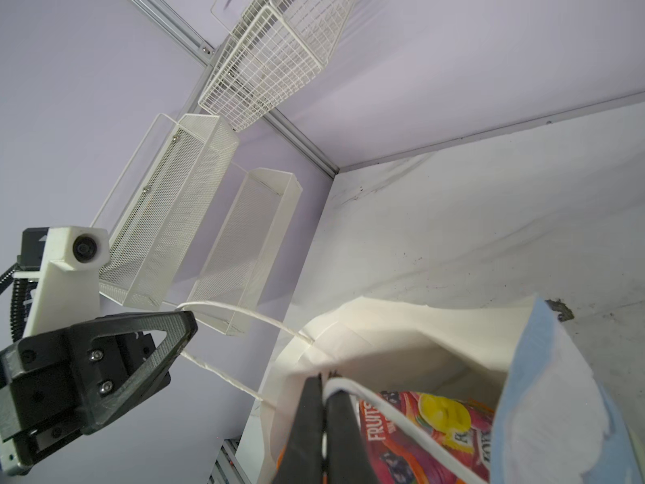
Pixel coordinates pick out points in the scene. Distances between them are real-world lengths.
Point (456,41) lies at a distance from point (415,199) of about 25.1 centimeters.
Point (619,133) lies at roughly 35.2 centimeters from the camera.
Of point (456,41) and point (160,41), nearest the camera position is point (456,41).
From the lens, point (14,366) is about 16.0 centimeters away.
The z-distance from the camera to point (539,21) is 33.6 centimeters.
